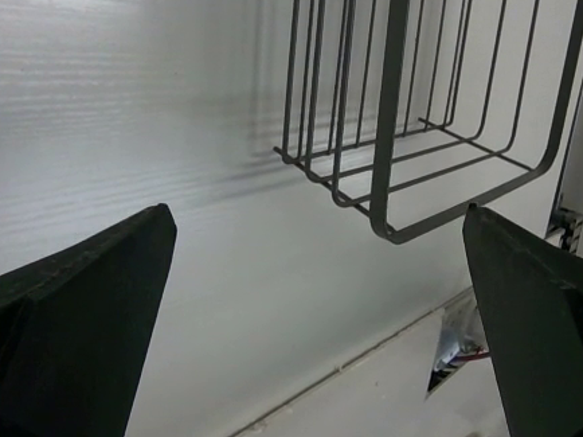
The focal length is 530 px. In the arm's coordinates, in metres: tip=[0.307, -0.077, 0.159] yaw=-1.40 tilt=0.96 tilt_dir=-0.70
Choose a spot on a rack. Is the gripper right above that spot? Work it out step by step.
Rack: at (363, 148)
Going straight down, the gripper lands at: (78, 121)
Offset right in the picture: about 0.219 m
Offset up in the picture: about -0.067 m
Picture right, in the arm's axes = (cos(yaw), sin(yaw)) = (cos(-1.40), sin(-1.40)) = (0.170, -0.985)
Picture up, in the arm's axes = (-sin(yaw), cos(yaw)) = (0.985, 0.170)
Move = offset right * picture right + offset up * picture up = 0.219 * (0.170, -0.985) + (-0.067) * (0.985, 0.170) = (-0.029, -0.227) m
Goal = tip + move = (0.307, -0.077) + (-0.029, -0.227) = (0.278, -0.304) m
Length of the move = sqrt((-0.029)^2 + (-0.227)^2) = 0.229 m
Lined up (within 0.02 m)? 0.229 >= 0.02, so no
